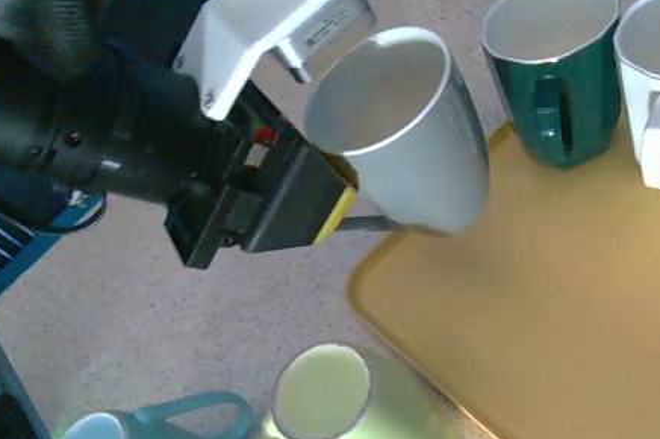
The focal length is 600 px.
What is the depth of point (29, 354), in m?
0.568
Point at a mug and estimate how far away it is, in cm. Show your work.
Pixel: (406, 135)
Edge pixels: (359, 188), (463, 84)
Size in the image = √((463 - 359)² + (188 - 84)²) = 147 px
Physical size ≈ 7.2 cm
Depth = focal length × physical size / size in the image = 600 × 7.2 / 147 = 29.4 cm
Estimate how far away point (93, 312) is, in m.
0.566
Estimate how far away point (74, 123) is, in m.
0.206
